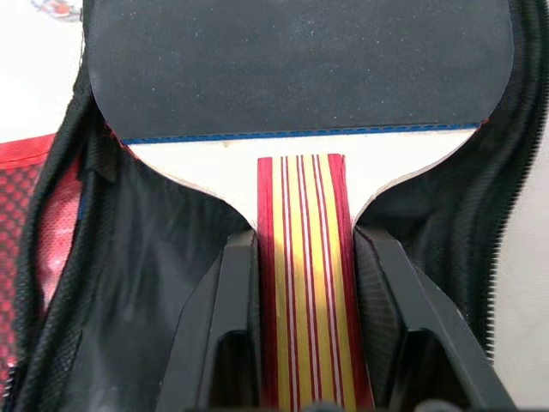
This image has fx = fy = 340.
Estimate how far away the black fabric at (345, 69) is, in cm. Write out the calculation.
Physical size ≈ 14.1 cm
Edge pixels: (90, 69), (510, 69)
Size in the image = 510 − 90 = 420 px
Distance from the camera = focal length × physical size / size in the image = 340 × 14.1 / 420 = 11.4 cm
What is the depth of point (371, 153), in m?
0.103
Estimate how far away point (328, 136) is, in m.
0.106
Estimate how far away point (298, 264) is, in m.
0.081
